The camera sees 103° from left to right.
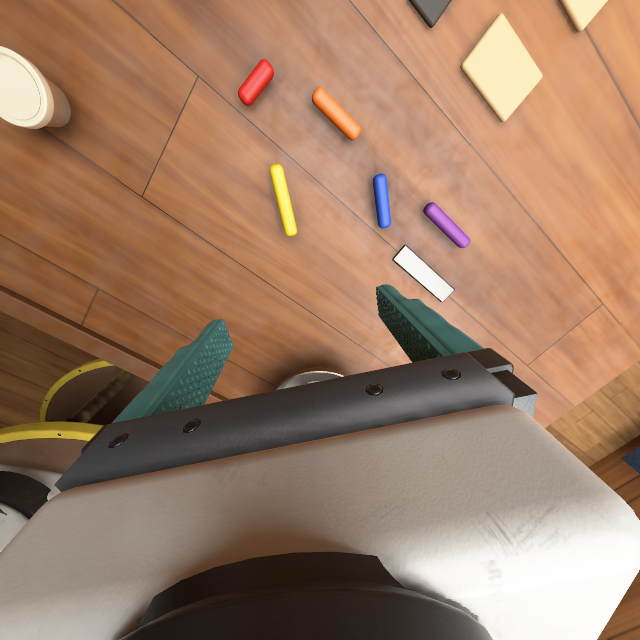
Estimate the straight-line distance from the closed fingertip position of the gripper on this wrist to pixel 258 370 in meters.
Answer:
0.308

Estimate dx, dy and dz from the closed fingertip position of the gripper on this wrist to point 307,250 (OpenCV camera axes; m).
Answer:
(-0.006, -0.103, 0.196)

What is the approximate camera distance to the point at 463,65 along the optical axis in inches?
11.82

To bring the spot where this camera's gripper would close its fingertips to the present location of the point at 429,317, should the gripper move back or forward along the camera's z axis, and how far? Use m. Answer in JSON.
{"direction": "back", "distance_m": 0.065}

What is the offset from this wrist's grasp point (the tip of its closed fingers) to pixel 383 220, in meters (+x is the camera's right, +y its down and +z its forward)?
(0.102, -0.137, 0.169)

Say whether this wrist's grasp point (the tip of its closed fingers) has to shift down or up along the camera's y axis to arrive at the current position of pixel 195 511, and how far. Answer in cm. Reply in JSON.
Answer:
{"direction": "down", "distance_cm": 3.7}

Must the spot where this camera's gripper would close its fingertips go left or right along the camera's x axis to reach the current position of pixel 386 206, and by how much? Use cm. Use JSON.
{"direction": "right", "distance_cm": 10.4}

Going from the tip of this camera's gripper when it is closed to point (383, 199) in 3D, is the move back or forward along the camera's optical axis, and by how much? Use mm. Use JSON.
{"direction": "forward", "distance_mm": 158}

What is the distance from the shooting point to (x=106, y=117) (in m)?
0.304

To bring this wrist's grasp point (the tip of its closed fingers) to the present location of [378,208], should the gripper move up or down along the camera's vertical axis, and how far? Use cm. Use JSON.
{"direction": "up", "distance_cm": 15.2}

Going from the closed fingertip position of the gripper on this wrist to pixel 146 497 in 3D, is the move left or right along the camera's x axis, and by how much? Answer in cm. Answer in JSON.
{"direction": "left", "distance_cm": 2.2}

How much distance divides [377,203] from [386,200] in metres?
0.012

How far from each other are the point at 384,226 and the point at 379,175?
0.064 metres

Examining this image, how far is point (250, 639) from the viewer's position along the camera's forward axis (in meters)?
0.026

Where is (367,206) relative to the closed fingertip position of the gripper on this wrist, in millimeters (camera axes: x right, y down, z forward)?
(81, -160, 177)

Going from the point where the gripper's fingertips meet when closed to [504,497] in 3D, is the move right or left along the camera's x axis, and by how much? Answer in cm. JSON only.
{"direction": "right", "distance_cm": 4.1}

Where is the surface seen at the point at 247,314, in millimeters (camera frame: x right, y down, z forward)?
(-119, -9, 417)

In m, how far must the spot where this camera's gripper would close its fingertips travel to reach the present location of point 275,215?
0.233

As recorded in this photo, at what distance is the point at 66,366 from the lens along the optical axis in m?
1.376

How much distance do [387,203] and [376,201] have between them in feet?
0.050
